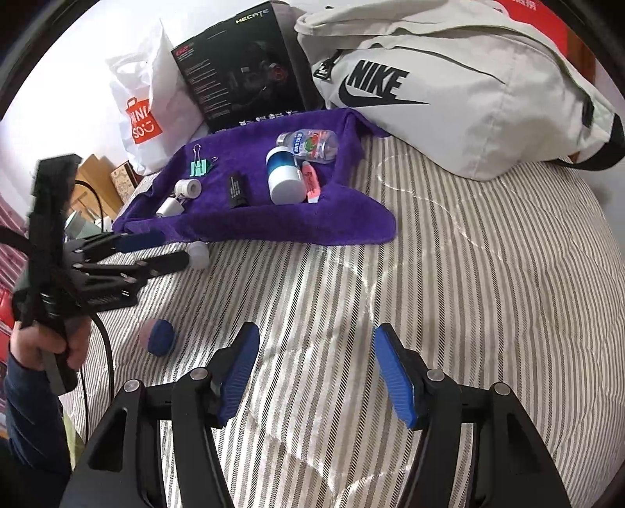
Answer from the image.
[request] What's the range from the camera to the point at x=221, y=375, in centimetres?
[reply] 7.4
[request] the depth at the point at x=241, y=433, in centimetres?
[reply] 13.6
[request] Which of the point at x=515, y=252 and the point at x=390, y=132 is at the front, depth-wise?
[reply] point at x=515, y=252
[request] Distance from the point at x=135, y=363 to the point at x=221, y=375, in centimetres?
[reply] 20.7
